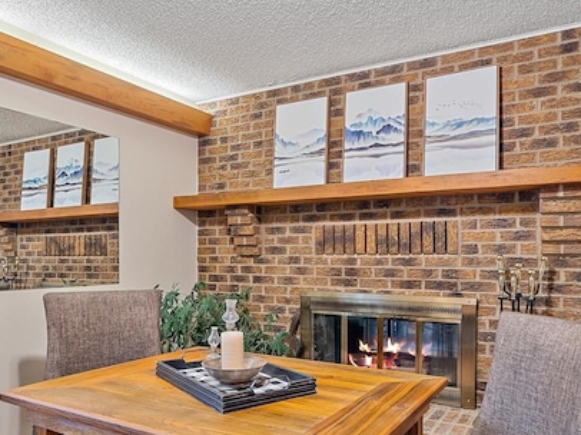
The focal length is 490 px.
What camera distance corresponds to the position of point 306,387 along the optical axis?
4.84ft

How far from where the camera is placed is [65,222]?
284 cm

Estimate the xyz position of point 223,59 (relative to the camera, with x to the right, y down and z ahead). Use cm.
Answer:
(-39, -92, 300)

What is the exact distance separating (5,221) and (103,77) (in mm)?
976

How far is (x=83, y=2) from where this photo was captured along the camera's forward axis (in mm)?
2379

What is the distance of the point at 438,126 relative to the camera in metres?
2.78

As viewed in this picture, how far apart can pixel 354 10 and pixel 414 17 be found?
31 centimetres

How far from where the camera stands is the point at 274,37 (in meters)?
2.71

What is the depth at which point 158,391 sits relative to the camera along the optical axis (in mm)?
1543

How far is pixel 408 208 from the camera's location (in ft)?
9.55

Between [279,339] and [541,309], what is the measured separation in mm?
1475

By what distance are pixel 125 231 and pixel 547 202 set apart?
2.45 metres

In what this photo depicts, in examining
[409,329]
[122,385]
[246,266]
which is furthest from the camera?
[246,266]

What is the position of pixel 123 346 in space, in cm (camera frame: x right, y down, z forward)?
(-74, 58, 219)

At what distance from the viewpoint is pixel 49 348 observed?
2.01 meters

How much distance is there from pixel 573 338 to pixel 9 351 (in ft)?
8.33

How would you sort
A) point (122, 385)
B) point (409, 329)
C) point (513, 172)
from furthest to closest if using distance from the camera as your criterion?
point (409, 329) → point (513, 172) → point (122, 385)

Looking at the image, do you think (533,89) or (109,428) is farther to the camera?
(533,89)

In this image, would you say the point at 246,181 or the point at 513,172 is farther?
the point at 246,181

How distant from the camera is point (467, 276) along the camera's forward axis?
106 inches

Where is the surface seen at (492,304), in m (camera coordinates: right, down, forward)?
(1.11, 0.48, 2.59)

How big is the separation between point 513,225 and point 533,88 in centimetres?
72

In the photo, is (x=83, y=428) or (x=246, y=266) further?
(x=246, y=266)
